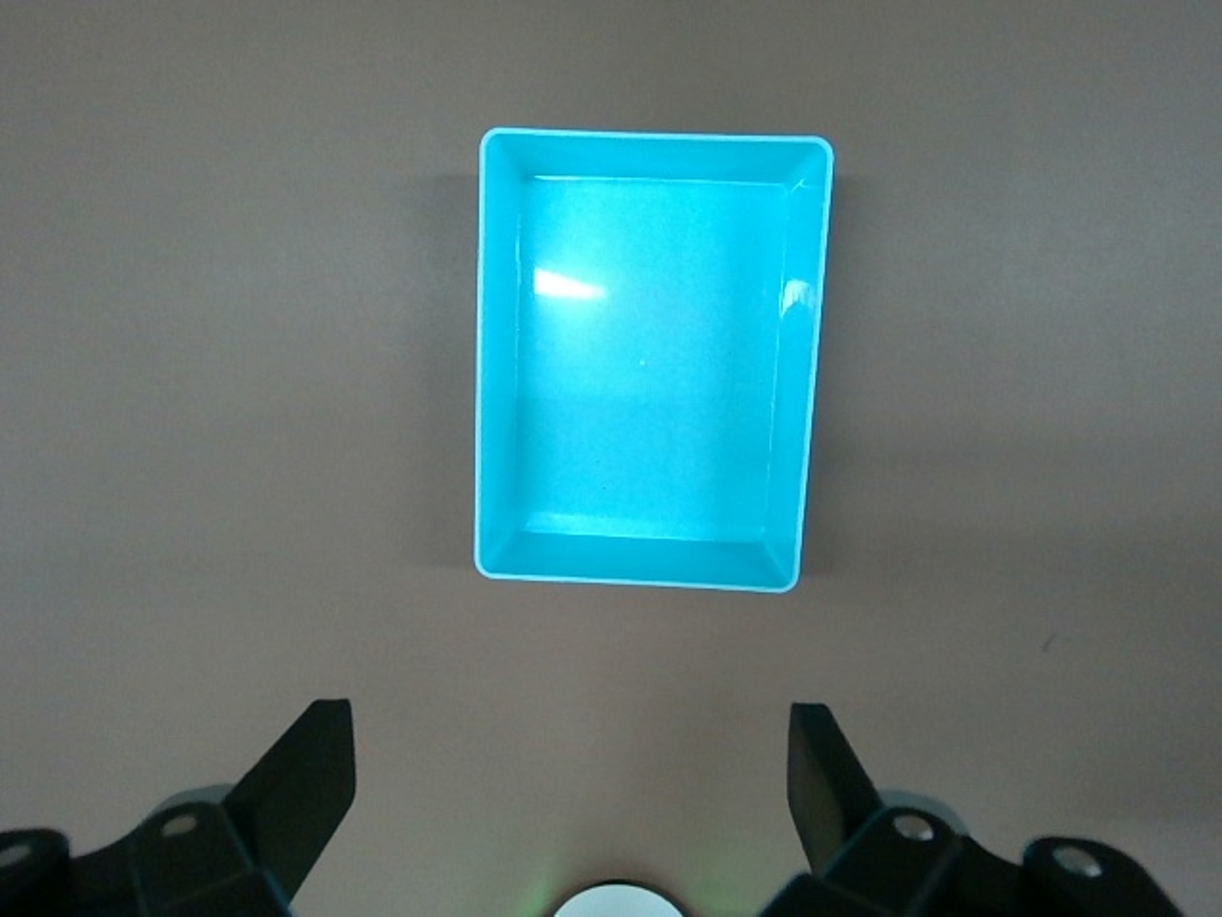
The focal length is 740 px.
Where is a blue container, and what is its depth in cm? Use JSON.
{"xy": [652, 262], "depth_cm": 61.0}
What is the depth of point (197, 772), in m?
0.70
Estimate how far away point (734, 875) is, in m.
0.70
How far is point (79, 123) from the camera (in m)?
0.61
